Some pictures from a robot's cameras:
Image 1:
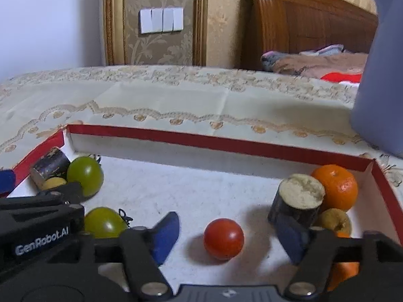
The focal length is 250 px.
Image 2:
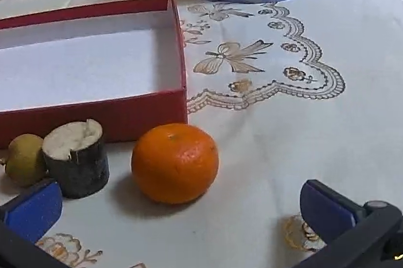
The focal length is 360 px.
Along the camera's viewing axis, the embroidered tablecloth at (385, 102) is 23.5cm out.
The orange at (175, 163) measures 4.4cm across.
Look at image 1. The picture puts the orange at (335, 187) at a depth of 17.6cm.
